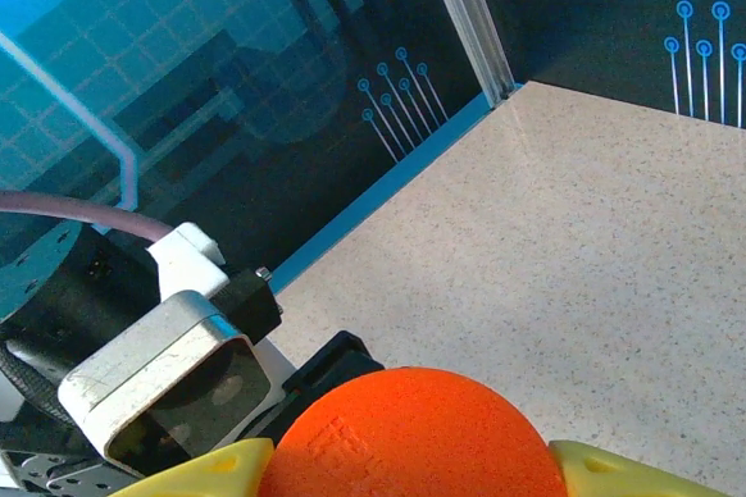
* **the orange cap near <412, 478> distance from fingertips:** 18 mm
